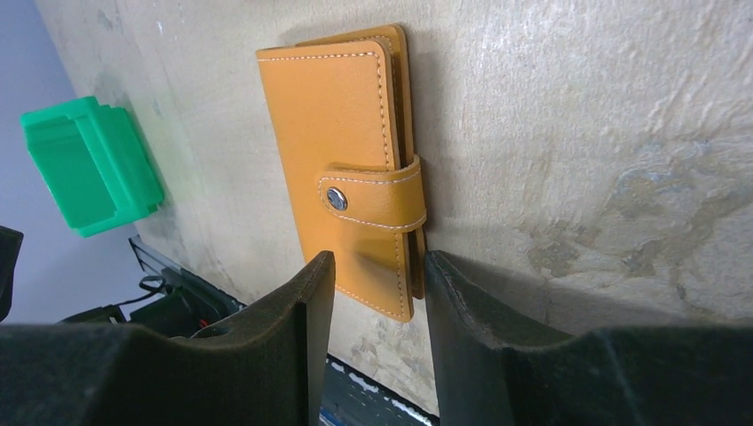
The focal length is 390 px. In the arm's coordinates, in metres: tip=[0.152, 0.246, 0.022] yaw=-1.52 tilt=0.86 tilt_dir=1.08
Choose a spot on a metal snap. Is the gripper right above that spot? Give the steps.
Metal snap: pixel (336, 199)
Spot straight below the gripper: (379, 258)
Error right in the picture: about -0.015 m
Error up in the picture: about 0.024 m
Picture right, in the arm's axes = (cos(yaw), sin(yaw)) = (cos(-1.52), sin(-1.52)) = (0.051, -0.999)
Picture up, in the arm's axes = (-sin(yaw), cos(yaw)) = (0.999, 0.051)
Move = error right * picture right + error up * picture up = -0.015 * (0.051, -0.999) + 0.024 * (0.999, 0.051) = (0.023, 0.016) m
New position = tip + move = (0.152, 0.246) + (0.023, 0.016) = (0.175, 0.262) m
Length of the move = sqrt(0.023^2 + 0.016^2) = 0.028 m
Lined up (within 0.02 m)? 0.028 >= 0.02, so no
